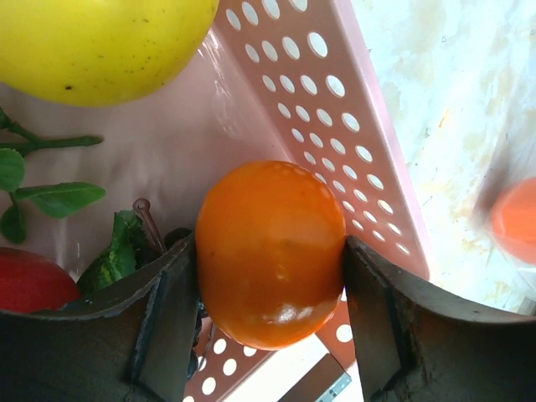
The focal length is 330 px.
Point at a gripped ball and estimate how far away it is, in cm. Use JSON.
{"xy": [270, 251], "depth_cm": 11.5}
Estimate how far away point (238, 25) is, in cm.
13.1
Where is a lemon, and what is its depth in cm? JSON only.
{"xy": [100, 42], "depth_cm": 7.2}
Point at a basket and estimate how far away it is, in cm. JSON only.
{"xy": [335, 126], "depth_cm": 12.7}
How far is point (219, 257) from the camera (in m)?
0.119
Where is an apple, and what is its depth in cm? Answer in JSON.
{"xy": [29, 280], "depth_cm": 11.0}
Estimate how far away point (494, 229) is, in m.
0.289
